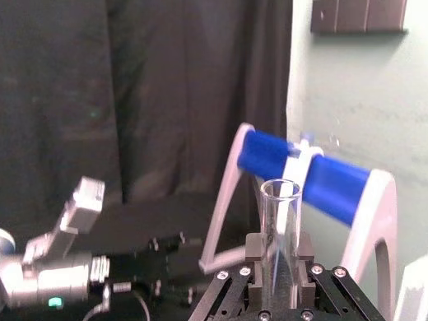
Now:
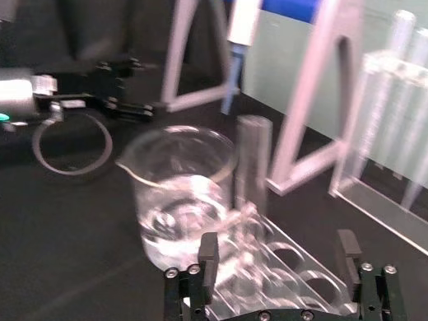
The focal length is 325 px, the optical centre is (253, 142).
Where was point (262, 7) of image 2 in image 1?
[302, 199]
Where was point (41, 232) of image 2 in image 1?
out of view
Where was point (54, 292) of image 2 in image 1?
out of view
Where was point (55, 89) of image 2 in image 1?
[107, 272]
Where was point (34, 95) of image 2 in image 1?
[89, 280]
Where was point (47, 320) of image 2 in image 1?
out of view
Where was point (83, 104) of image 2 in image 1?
[130, 287]
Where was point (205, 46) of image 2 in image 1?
[245, 187]
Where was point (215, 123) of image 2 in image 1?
hidden
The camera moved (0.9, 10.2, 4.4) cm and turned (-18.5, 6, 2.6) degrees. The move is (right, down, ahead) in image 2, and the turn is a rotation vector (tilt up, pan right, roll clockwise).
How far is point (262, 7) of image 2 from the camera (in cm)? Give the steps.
Same point in image 1: (302, 199)
Lens distortion: small
Corrected for the turn = (302, 199) rotated by (18.5, -6, -2.6) degrees = (267, 92)
Parallax in y = 92 − 7 = 85 px
Pixels from centre = 92 − 142 = -50 px
Depth = (focal length × move down − pixels from centre × move ahead) ÷ parallax = (325 × 10.2 − (-50) × 4.4) ÷ 85 = (3315 − (-220)) ÷ 85 = 3535 ÷ 85 = 41.6 cm
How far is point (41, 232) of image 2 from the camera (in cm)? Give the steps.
Same point in image 1: out of view, so can't triangulate
Depth by eye ≈ 35.2 cm
